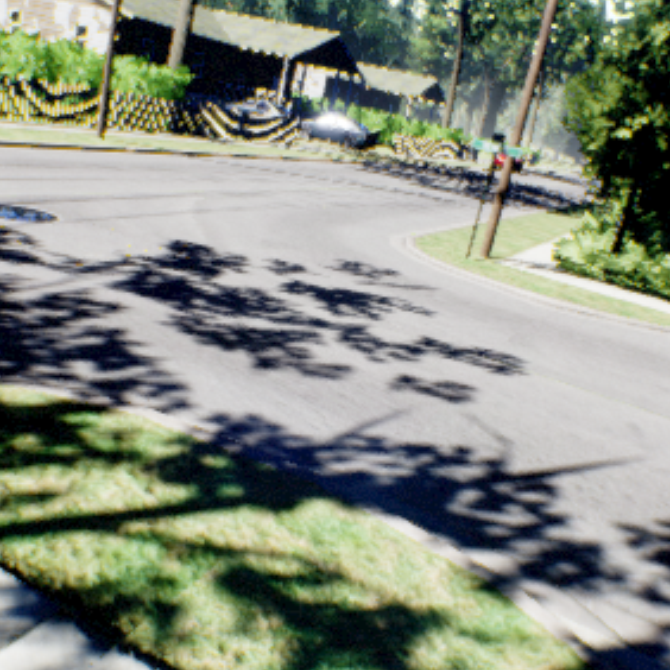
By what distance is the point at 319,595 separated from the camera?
13.1ft

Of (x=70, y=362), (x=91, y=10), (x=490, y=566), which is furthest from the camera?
(x=91, y=10)

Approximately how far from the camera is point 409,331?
950 centimetres

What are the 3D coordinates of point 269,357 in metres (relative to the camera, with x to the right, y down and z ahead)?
(-0.65, 0.22, 7.52)

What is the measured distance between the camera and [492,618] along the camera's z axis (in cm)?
412

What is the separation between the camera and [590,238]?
16.1m

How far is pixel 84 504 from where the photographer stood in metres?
4.31

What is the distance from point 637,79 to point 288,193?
28.5 feet

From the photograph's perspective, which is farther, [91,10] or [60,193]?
[91,10]

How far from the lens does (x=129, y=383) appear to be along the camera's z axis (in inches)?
244

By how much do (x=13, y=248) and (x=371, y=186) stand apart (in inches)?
705

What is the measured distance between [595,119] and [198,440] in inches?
506

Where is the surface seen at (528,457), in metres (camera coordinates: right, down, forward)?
(1.65, 1.04, 6.53)

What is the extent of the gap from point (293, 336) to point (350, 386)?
129 cm

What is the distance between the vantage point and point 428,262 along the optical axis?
14.3 meters

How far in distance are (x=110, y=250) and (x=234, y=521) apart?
6.54 metres

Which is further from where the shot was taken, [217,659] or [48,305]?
[48,305]

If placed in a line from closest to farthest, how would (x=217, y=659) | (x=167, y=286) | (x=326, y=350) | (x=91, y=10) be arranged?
1. (x=217, y=659)
2. (x=326, y=350)
3. (x=167, y=286)
4. (x=91, y=10)

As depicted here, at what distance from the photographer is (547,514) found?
559 centimetres

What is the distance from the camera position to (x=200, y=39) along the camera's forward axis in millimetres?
47337

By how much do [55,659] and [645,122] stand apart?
45.3 feet

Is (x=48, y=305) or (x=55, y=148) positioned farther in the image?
(x=55, y=148)

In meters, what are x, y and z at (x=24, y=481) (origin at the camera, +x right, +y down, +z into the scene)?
(-1.79, 0.84, 4.40)
